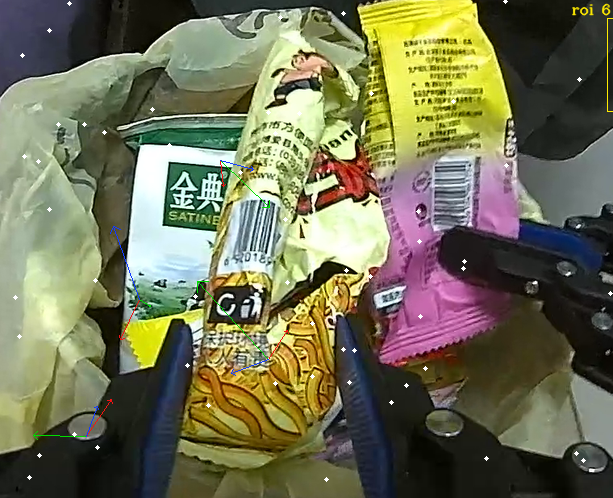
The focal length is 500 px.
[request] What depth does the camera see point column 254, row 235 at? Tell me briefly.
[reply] I'd say 117 millimetres.
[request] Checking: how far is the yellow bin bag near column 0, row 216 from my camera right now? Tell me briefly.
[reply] The yellow bin bag near column 0, row 216 sits about 128 millimetres away.
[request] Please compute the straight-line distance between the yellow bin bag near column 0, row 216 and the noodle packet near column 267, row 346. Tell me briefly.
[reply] ~91 millimetres
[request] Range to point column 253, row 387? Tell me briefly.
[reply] The camera is 105 millimetres from point column 253, row 387.
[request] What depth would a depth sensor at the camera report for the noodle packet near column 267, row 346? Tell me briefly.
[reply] Depth: 109 millimetres.
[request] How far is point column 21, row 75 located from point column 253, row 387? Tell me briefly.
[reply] roughly 243 millimetres
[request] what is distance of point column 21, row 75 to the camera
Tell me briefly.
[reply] The camera is 241 millimetres from point column 21, row 75.
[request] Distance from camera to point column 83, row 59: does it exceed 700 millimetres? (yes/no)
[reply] no
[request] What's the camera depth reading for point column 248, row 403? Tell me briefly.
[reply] Depth: 105 millimetres.
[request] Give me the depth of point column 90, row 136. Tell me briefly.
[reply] It's about 164 millimetres away.
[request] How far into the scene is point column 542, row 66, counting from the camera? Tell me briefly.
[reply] Its depth is about 345 millimetres.
